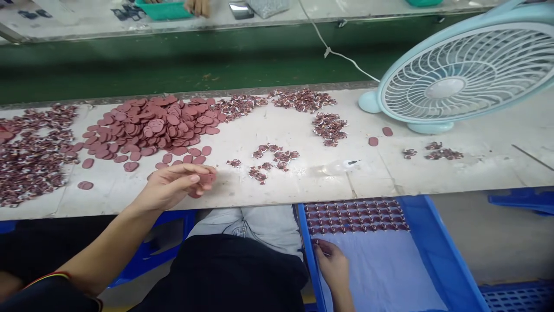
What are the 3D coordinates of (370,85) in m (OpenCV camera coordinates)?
(0.291, -0.292, 0.405)

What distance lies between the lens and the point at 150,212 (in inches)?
9.04

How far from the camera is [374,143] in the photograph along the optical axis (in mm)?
348

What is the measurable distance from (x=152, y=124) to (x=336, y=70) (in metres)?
0.557

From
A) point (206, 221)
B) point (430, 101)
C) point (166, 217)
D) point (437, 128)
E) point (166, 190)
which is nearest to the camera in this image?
point (166, 190)

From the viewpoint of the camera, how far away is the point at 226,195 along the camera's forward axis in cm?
31.7

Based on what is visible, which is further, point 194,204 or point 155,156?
point 155,156

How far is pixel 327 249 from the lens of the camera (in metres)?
0.426

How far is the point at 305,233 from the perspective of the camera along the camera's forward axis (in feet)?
1.347

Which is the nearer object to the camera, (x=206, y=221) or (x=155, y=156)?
(x=155, y=156)

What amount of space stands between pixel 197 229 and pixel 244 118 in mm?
449

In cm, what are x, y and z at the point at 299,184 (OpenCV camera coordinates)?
(6.2, 8.0, 31.8)

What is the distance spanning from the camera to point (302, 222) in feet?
1.388

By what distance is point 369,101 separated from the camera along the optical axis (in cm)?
34.9

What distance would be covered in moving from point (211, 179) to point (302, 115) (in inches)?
12.42

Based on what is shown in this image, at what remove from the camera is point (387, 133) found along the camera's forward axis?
1.177 feet

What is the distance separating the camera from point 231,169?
334 millimetres

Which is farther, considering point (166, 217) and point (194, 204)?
point (166, 217)

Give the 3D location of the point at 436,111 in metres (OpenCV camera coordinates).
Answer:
(0.346, -0.135, 0.287)

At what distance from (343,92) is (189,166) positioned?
0.478 metres

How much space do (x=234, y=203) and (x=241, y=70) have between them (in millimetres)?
532

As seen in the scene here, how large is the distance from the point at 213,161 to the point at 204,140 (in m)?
0.081

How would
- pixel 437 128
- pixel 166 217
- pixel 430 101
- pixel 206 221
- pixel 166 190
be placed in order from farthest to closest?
pixel 166 217 → pixel 206 221 → pixel 437 128 → pixel 430 101 → pixel 166 190
